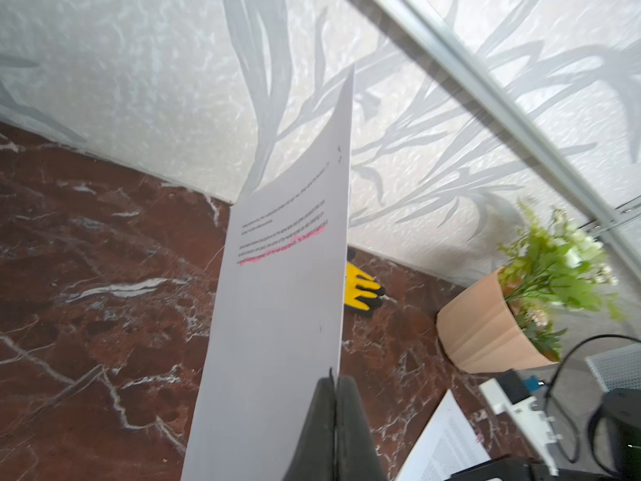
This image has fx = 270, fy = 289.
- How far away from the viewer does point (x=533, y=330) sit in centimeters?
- around 54.1 cm
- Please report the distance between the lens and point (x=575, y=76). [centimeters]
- around 39.8 cm
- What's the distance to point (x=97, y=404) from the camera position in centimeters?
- around 29.4 cm
